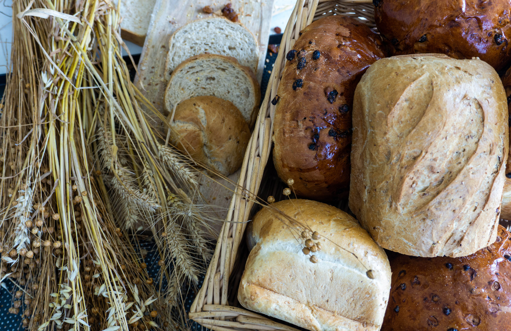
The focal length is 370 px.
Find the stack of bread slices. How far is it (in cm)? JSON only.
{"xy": [212, 91], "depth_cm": 54.0}
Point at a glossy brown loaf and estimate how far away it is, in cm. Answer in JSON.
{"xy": [321, 104], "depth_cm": 38.5}
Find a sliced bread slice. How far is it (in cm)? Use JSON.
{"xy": [215, 83], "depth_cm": 53.2}
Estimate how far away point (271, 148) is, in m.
0.420
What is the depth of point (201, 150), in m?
0.492
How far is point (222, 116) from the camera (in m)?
0.484
